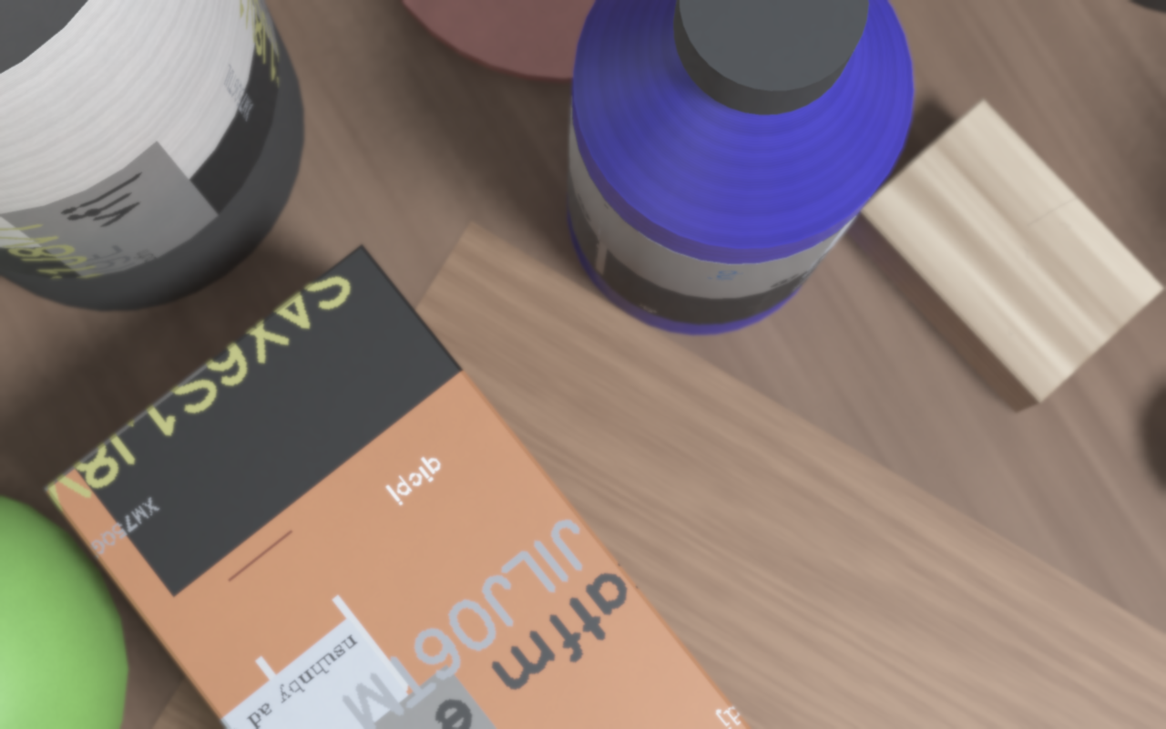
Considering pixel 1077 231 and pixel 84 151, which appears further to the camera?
pixel 1077 231

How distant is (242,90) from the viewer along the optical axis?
0.330m

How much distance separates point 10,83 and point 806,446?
208 millimetres

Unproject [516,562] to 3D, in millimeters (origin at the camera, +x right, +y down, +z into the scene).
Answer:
(-13, 38, 324)

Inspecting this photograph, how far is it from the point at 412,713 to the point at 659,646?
49 millimetres

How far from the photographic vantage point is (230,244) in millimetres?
380

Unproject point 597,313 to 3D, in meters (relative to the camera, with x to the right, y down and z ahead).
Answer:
(0.003, -0.012, 0.396)

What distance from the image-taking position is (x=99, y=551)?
0.322 m

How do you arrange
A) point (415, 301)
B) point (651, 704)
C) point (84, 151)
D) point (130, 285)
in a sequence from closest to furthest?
point (84, 151), point (651, 704), point (130, 285), point (415, 301)

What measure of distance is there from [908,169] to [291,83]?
14.1cm

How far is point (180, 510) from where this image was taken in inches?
12.75

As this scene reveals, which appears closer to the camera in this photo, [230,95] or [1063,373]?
[230,95]

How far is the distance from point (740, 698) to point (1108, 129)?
16.2 cm

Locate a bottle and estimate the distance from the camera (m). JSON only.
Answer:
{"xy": [727, 148], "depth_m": 0.286}

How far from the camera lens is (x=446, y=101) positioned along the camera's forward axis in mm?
403

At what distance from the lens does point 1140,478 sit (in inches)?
15.50

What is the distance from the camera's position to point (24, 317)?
0.394 meters

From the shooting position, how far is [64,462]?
0.389m
